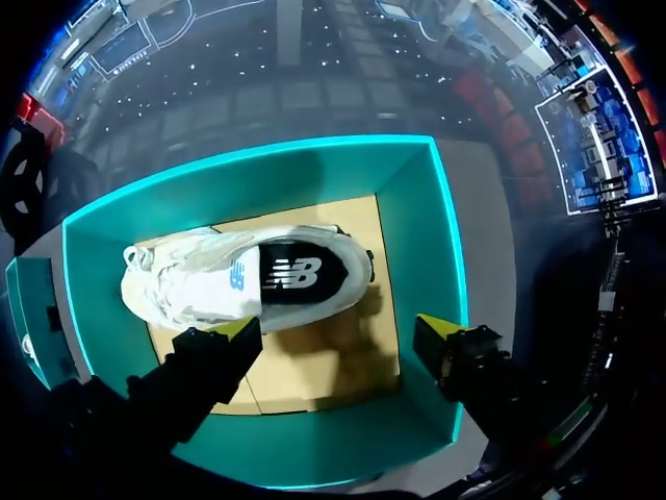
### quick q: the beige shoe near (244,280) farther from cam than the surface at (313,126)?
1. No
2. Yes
1

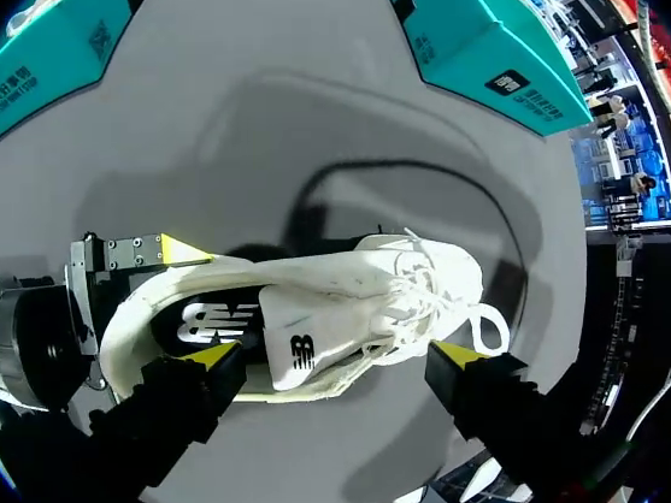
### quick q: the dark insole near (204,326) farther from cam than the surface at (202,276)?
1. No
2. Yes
2

